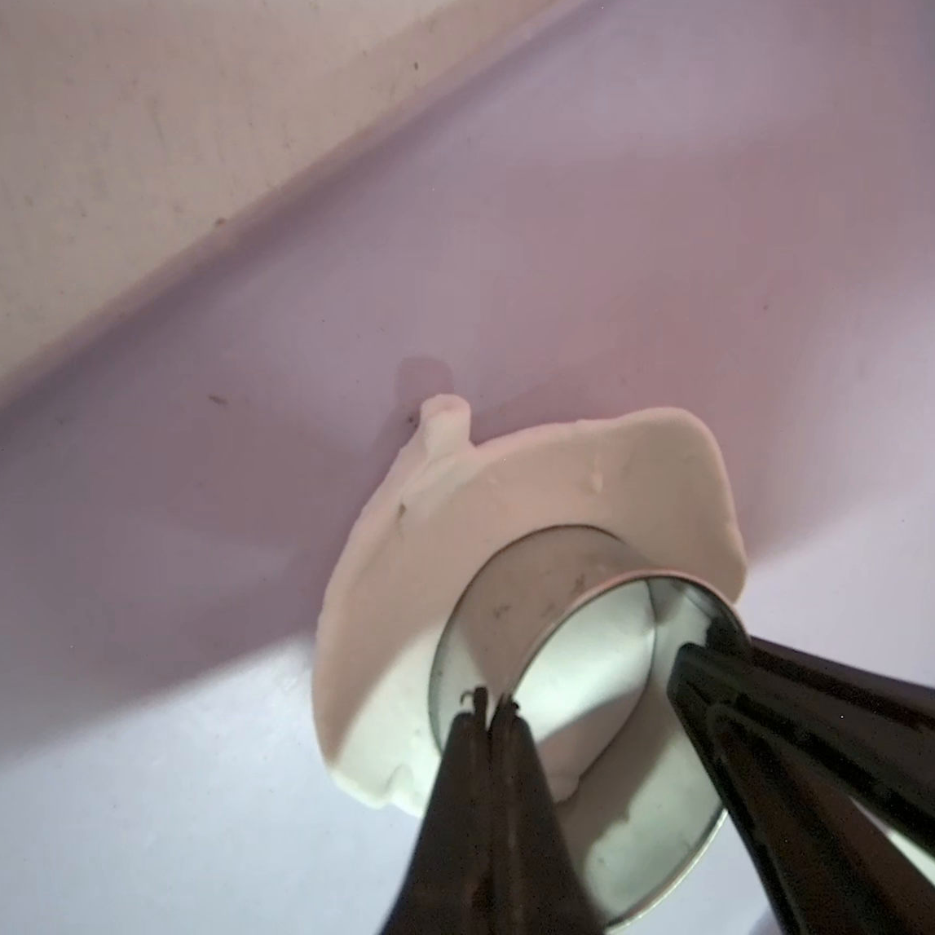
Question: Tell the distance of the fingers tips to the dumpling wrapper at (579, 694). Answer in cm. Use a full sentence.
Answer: The dumpling wrapper at (579, 694) is located 3.8 cm from the end effector's fingertips.

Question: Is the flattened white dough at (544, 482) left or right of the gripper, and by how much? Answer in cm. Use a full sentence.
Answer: The arm's lateral step to align the jaws with the flattened white dough at (544, 482) is 1.3 cm right.

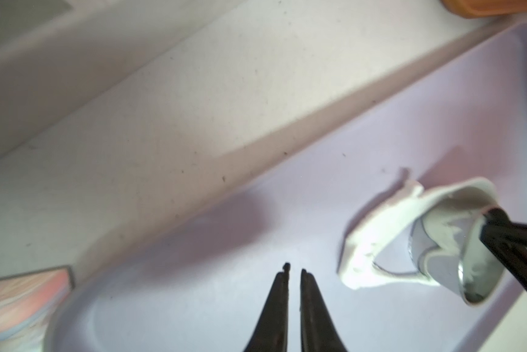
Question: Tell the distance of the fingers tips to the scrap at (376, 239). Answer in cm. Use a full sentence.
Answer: The scrap at (376, 239) is located 7.9 cm from the end effector's fingertips.

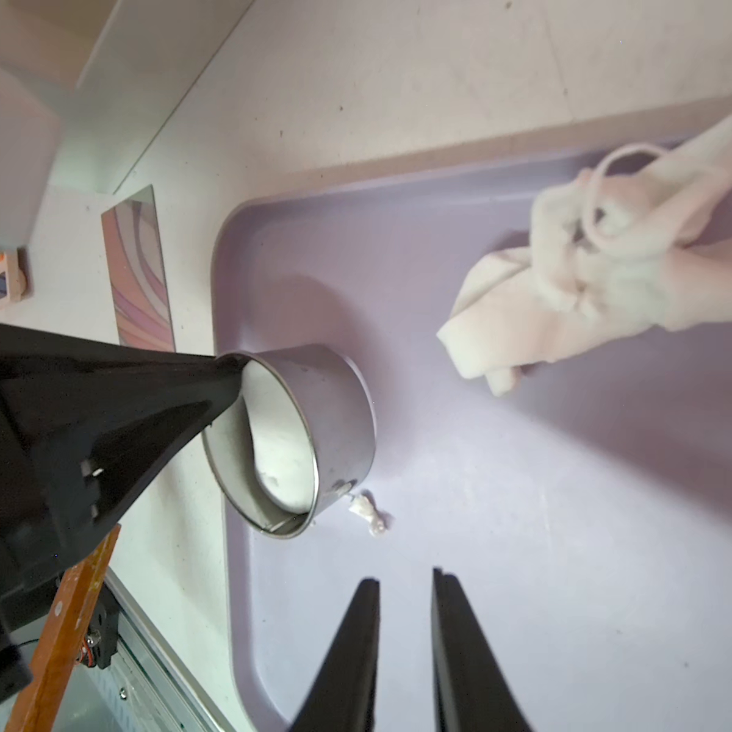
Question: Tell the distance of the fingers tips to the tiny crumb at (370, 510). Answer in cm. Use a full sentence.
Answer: The tiny crumb at (370, 510) is located 8.5 cm from the end effector's fingertips.

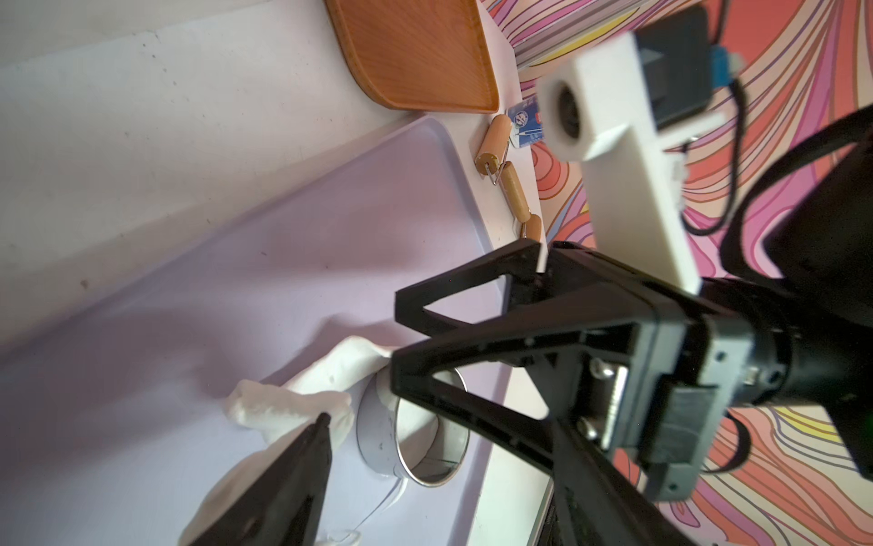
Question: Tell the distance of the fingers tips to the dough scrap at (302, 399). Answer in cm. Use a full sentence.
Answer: The dough scrap at (302, 399) is located 6.8 cm from the end effector's fingertips.

